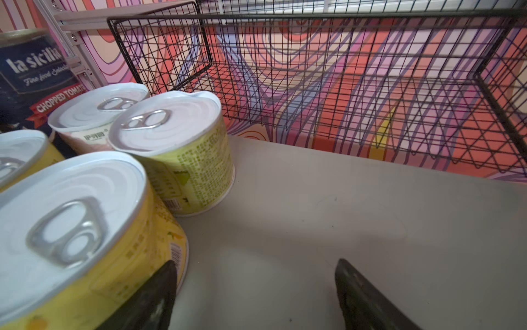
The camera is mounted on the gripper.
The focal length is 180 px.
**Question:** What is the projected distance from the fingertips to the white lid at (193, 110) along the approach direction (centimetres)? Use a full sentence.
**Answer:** Depth-wise, along the approach, the white lid at (193, 110) lies in front of the fingers by 7.2 cm.

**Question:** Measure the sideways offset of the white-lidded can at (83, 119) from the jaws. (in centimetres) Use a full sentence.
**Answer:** The lateral move that lines the hand up with the white-lidded can at (83, 119) is 12.9 cm to the left.

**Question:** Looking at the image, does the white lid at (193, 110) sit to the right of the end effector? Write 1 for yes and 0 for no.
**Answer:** 0

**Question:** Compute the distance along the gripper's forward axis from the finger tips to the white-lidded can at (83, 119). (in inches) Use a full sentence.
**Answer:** Ignoring sideways offset, the white-lidded can at (83, 119) is ahead of the fingertips along the gripper's axis by 3.2 in.

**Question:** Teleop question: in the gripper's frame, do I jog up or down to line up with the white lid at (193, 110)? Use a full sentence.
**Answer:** For pointing at the white lid at (193, 110), the required vertical shift in the gripper's own frame is up.

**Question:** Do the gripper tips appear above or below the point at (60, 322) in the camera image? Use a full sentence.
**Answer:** In the camera image, the gripper tips are above the point at (60, 322).

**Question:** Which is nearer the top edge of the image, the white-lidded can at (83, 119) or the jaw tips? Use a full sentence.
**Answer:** The white-lidded can at (83, 119) is nearer the top of the image than the jaw tips.

